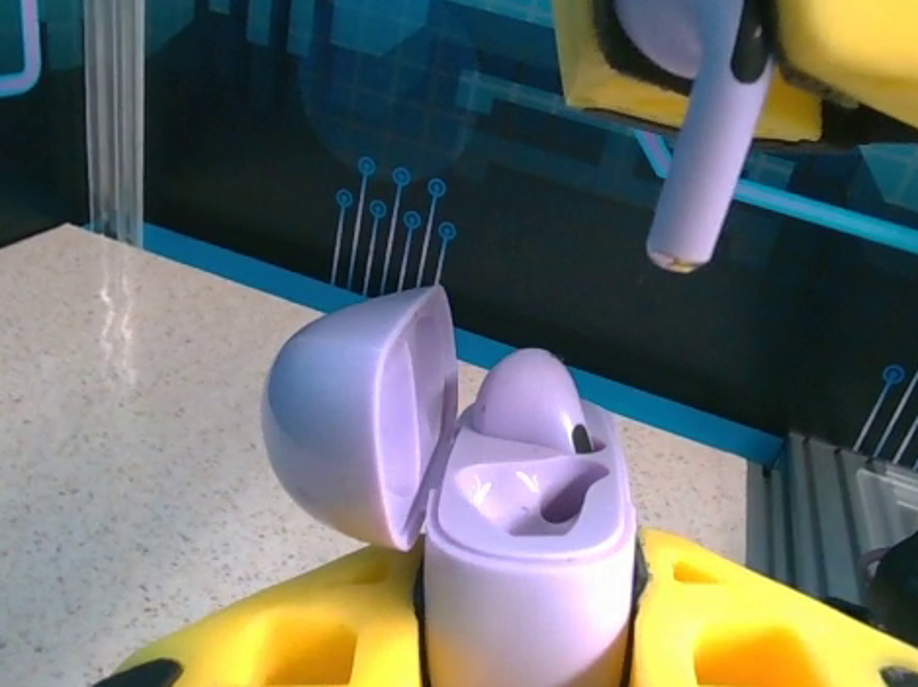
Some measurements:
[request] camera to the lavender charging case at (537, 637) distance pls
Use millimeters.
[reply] 64 millimeters.
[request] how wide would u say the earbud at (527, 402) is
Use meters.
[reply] 0.012 meters.
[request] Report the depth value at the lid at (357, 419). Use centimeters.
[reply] 6.6 centimeters.
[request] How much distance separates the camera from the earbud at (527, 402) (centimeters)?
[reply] 8.4 centimeters.
